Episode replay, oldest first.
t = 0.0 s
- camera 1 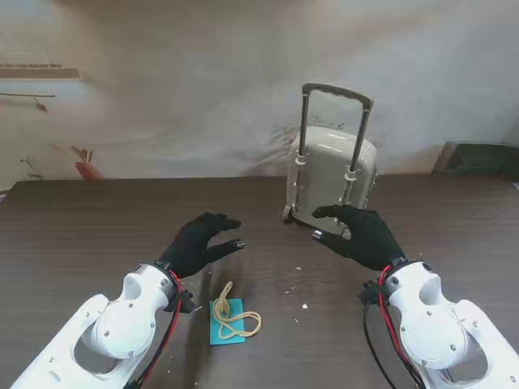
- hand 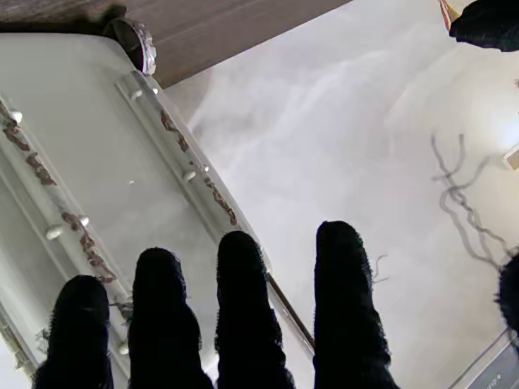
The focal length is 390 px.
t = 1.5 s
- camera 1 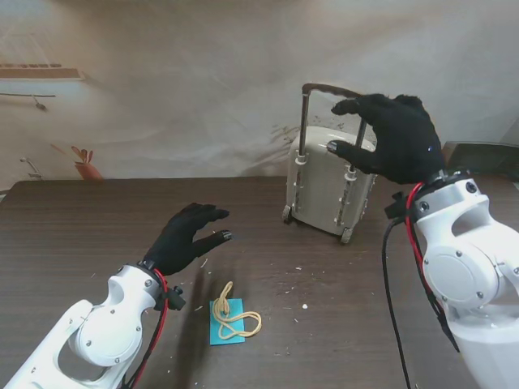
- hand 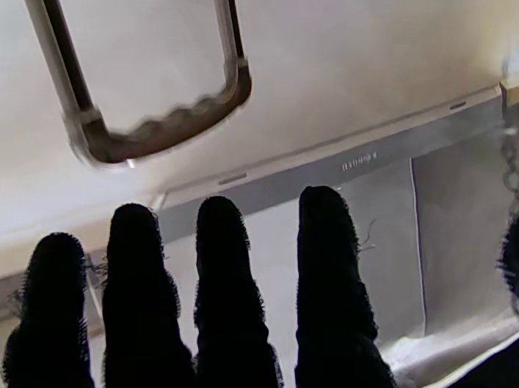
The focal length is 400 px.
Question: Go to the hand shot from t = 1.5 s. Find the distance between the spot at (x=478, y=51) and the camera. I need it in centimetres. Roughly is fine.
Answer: around 59 centimeters

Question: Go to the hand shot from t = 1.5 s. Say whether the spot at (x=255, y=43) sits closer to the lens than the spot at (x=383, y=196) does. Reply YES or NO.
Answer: YES

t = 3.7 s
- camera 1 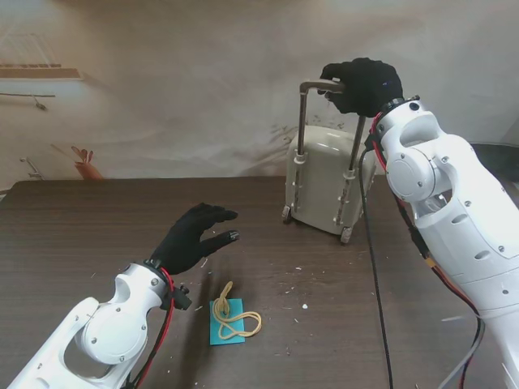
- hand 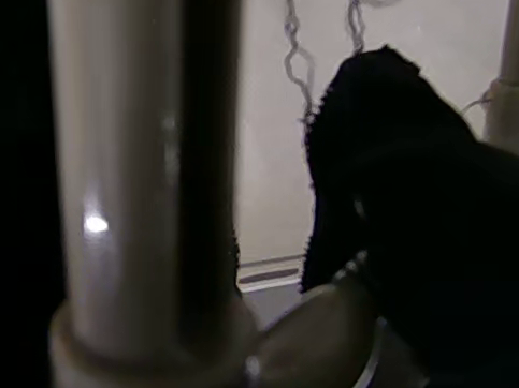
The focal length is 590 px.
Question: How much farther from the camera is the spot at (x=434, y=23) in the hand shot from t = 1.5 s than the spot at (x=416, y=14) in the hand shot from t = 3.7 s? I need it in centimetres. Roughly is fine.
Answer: 19 centimeters

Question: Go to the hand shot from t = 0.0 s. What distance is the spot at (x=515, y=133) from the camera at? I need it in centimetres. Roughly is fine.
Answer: around 66 centimeters

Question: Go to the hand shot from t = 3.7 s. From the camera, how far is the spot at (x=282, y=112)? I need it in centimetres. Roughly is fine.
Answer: around 33 centimeters

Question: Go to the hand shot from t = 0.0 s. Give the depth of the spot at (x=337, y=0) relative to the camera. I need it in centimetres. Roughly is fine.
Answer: around 62 centimeters

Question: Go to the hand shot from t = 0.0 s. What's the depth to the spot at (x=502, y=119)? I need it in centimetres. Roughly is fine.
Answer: around 66 centimeters

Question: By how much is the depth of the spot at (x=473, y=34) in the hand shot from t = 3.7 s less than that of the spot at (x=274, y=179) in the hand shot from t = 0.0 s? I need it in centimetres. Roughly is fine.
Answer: 18 centimeters

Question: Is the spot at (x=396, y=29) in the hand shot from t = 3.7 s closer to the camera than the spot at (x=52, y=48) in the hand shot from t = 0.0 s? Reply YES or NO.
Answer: NO

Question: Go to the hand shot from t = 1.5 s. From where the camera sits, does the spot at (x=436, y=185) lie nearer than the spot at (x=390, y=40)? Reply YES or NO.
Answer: NO

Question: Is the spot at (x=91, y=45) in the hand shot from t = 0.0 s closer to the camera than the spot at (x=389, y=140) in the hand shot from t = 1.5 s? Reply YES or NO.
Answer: YES

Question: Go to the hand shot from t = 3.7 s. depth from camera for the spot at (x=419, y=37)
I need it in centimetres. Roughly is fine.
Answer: around 35 centimeters

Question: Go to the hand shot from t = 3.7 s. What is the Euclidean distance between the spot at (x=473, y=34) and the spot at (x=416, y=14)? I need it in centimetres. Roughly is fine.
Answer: around 4 centimeters

